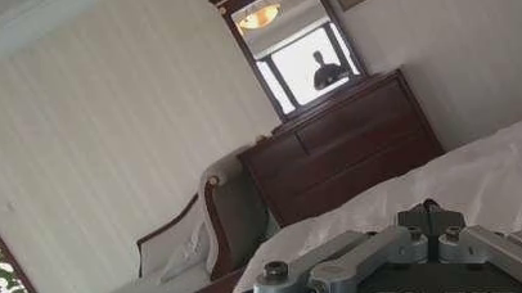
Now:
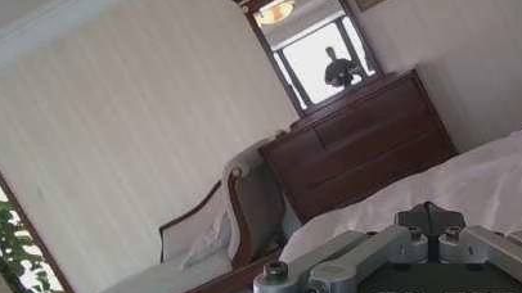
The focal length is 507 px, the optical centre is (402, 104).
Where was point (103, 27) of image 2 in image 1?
[75, 32]
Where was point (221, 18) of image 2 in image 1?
[198, 21]
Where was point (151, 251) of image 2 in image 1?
[128, 266]
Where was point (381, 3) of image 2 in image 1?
[363, 2]
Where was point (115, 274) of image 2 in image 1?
[92, 290]
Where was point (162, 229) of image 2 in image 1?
[140, 243]
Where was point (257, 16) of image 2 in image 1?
[238, 19]
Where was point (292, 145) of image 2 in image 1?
[273, 151]
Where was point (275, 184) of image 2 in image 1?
[258, 192]
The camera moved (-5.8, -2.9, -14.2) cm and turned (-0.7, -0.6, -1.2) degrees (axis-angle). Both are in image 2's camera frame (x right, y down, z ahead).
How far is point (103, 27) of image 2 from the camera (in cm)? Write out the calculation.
In image 1: (75, 32)
Lens distortion: small
Without the rotation = (75, 32) rotated by (0.7, 0.6, 1.2) degrees = (83, 19)
Disparity in x = 83 - 103 = -20 px
Pixels from centre = 83 - 402 = -319 px
Depth = (focal length * move right - pixels from centre * move ahead) / disparity = (507 * (-5.8) - (-319) * (-14.2)) / (-20) = (-2940.6 - 4529.8) / (-20) = -7470.4 / (-20) = 373.5 cm
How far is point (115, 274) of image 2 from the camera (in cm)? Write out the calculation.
In image 1: (92, 290)
Lens distortion: small
Without the rotation = (92, 290) rotated by (0.7, 0.6, 1.2) degrees = (97, 275)
Disparity in x = 97 - 115 = -18 px
Pixels from centre = 97 - 402 = -305 px
Depth = (focal length * move right - pixels from centre * move ahead) / disparity = (507 * (-5.8) - (-305) * (-14.2)) / (-18) = (-2940.6 - 4331) / (-18) = -7271.6 / (-18) = 404.0 cm
